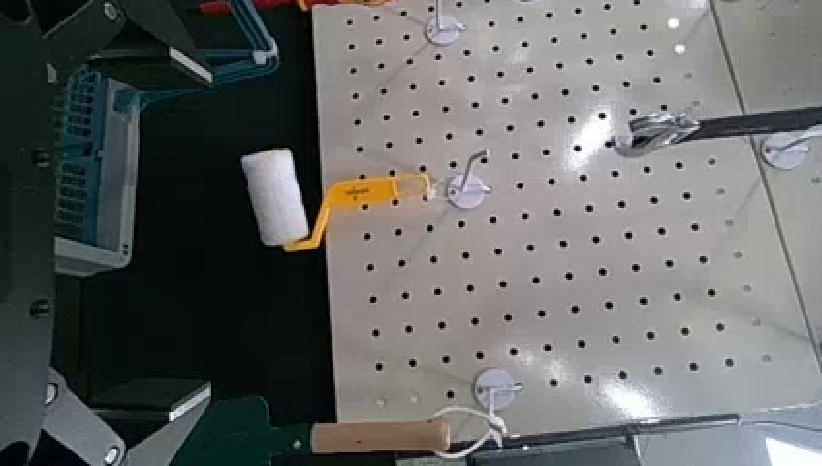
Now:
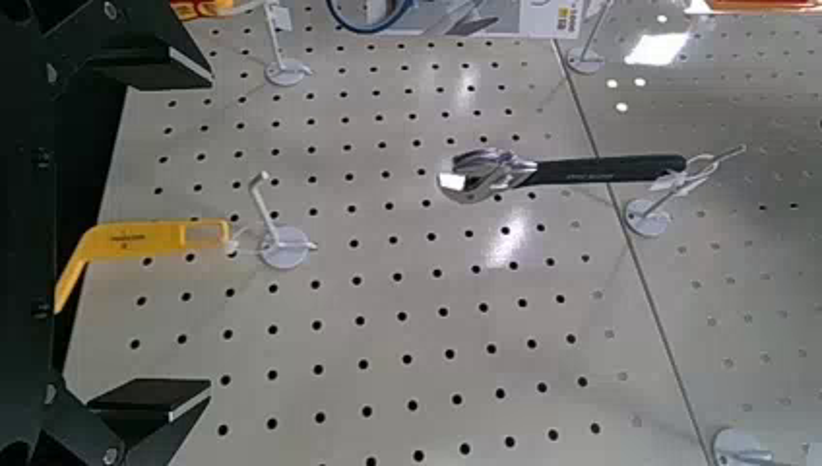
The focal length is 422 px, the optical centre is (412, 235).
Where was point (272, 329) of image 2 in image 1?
[465, 255]
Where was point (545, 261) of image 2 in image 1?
[682, 195]
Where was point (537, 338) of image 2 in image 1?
[674, 259]
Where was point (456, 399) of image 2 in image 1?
[608, 304]
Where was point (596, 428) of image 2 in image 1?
[721, 327]
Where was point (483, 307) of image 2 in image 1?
[628, 235]
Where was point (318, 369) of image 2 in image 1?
[503, 284]
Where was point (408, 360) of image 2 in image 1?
[570, 276]
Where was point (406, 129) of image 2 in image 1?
[554, 79]
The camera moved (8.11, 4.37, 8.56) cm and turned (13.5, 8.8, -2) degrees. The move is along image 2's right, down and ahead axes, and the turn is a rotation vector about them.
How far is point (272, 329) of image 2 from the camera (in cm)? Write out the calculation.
Match in image 1: (465, 255)
Lens distortion: small
Corrected for the turn = (465, 255) rotated by (-13.5, -8.8, 2) degrees = (398, 358)
Parallax in x = 398 - 272 = 126 px
Pixels from centre = 398 - 412 = -14 px
Depth = (focal length × move right - pixels from centre × move ahead) / parallax = (422 × 8.11 - (-14) × 8.56) / 126 = (3422.42 - (-119.84)) / 126 = 3542.26 / 126 = 28.1 cm
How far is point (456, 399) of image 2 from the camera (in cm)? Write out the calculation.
Match in image 1: (608, 304)
Lens distortion: small
Corrected for the turn = (608, 304) rotated by (-13.5, -8.8, 2) degrees = (540, 411)
Parallax in x = 540 - 456 = 84 px
Pixels from centre = 540 - 412 = 128 px
Depth = (focal length × move right - pixels from centre × move ahead) / parallax = (422 × 8.11 - 128 × 8.56) / 84 = (3422.42 - 1095.68) / 84 = 2326.74 / 84 = 27.7 cm
